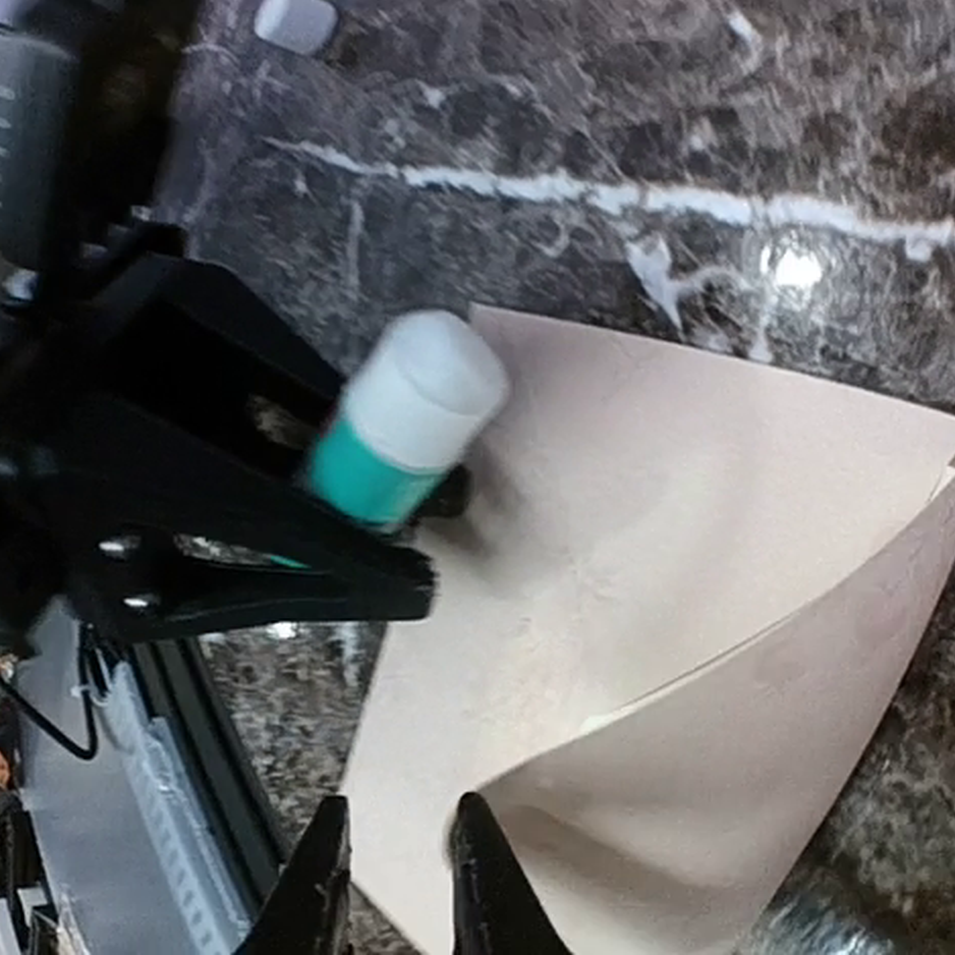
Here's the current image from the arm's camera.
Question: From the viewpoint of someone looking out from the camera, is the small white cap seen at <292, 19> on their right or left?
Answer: left

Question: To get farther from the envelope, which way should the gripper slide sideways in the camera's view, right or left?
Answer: left

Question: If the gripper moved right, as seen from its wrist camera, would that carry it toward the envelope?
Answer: yes

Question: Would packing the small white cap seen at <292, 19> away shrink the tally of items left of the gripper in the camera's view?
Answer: yes

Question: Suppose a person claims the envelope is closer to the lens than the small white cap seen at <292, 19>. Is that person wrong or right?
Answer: right

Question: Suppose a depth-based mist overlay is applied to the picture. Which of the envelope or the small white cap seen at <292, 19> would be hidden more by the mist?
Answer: the small white cap

